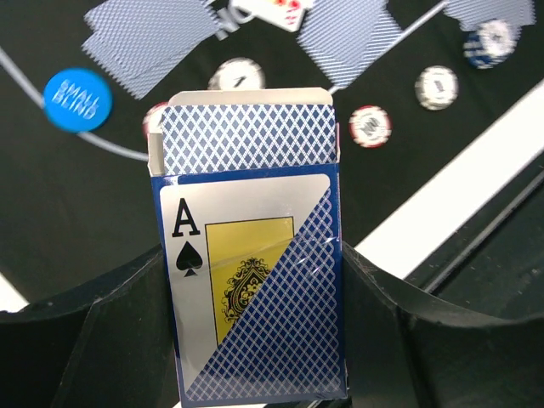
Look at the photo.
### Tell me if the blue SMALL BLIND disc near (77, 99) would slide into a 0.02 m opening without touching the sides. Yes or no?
no

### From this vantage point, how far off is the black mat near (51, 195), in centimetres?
about 27 cm

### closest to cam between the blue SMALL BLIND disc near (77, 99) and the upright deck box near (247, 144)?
the upright deck box

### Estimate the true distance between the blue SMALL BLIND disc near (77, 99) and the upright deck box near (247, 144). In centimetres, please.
about 22 cm

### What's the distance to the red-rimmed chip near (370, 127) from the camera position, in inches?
about 12 in

